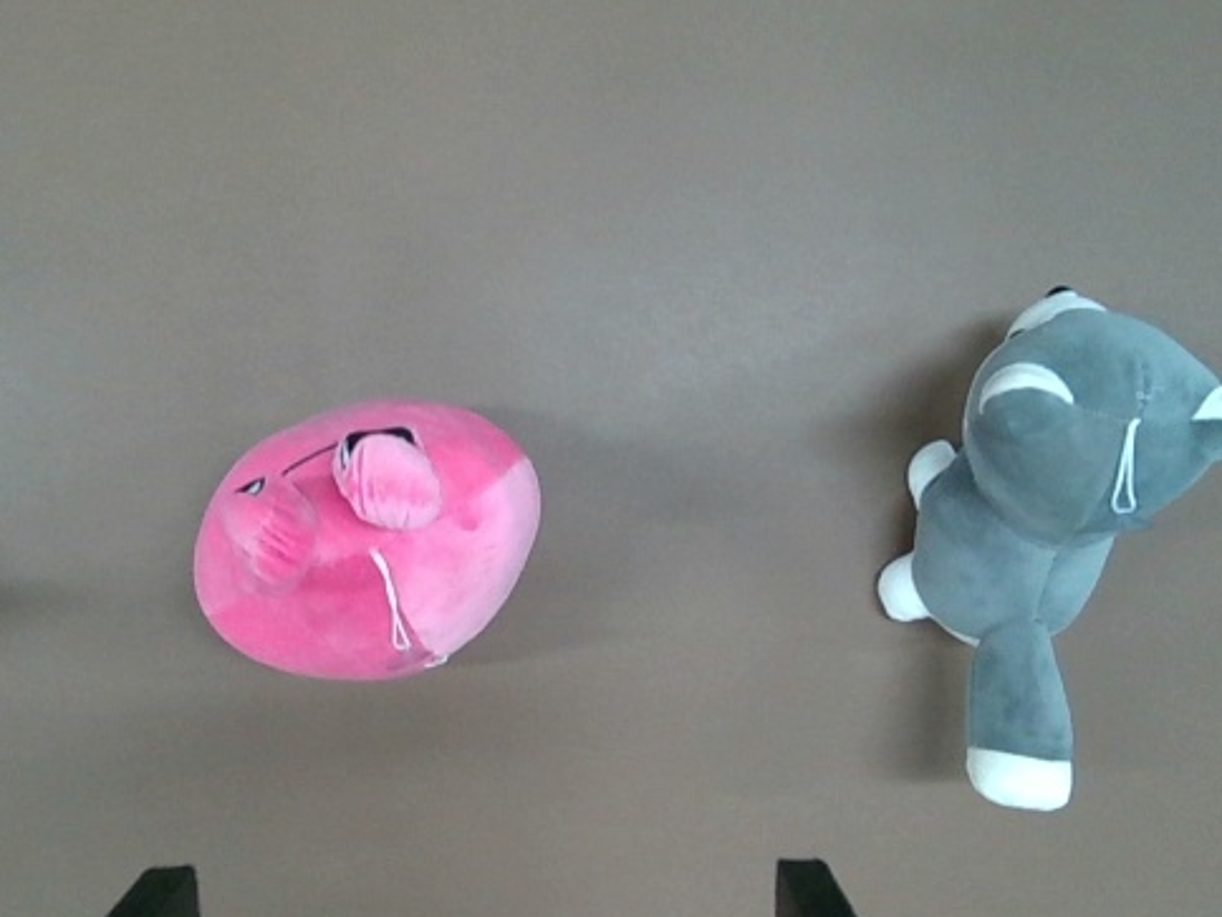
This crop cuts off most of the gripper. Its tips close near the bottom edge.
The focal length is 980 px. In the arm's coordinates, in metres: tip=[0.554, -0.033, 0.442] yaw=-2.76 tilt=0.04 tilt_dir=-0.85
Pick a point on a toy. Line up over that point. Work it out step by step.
Toy: at (364, 539)
Where the gripper would land: (540, 566)
Offset right in the picture ≈ -0.078 m
Offset up in the picture ≈ 0.032 m
Picture right, in the arm's axes = (cos(yaw), sin(yaw)) = (cos(-2.76), sin(-2.76)) = (-0.928, -0.372)
Picture up, in the arm's axes = (-sin(yaw), cos(yaw)) = (0.372, -0.928)
Move = offset right * picture right + offset up * picture up = -0.078 * (-0.928, -0.372) + 0.032 * (0.372, -0.928) = (0.084, -0.001) m
Goal = tip + move = (0.554, -0.033) + (0.084, -0.001) = (0.638, -0.034) m
Distance to move = sqrt(0.084^2 + (-0.001)^2) = 0.084 m
Lined up before the move (within 0.02 m)? 0.084 >= 0.02, so no
